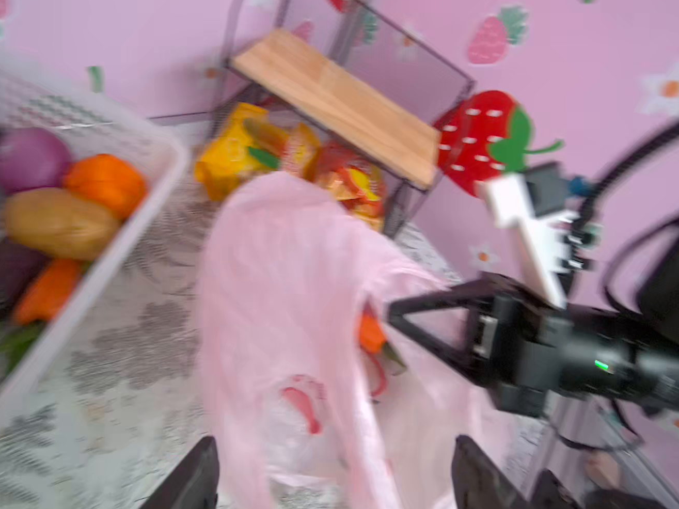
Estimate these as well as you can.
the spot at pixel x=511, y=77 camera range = 52.8 centimetres
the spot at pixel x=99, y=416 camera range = 31.4 centimetres
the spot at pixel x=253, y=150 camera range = 46.8 centimetres
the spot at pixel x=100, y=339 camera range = 34.6 centimetres
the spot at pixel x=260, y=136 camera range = 47.7 centimetres
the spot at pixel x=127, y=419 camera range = 32.1 centimetres
